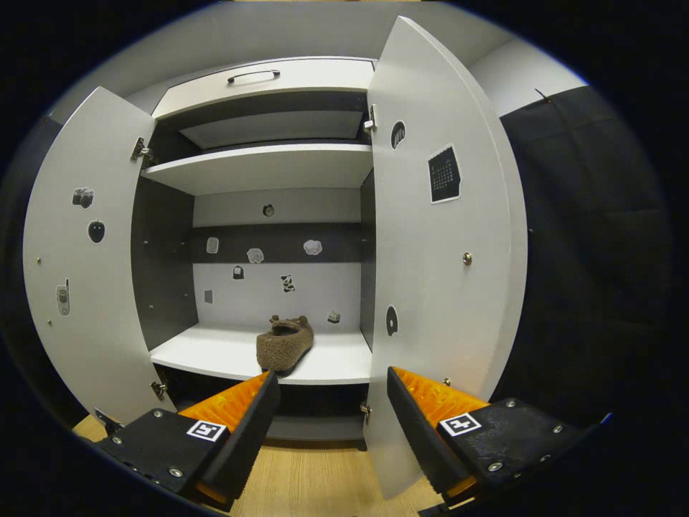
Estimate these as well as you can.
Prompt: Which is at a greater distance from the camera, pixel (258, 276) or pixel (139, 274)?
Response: pixel (258, 276)

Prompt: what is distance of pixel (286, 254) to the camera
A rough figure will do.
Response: ~62 cm

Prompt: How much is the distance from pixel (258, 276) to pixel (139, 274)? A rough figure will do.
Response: ~33 cm

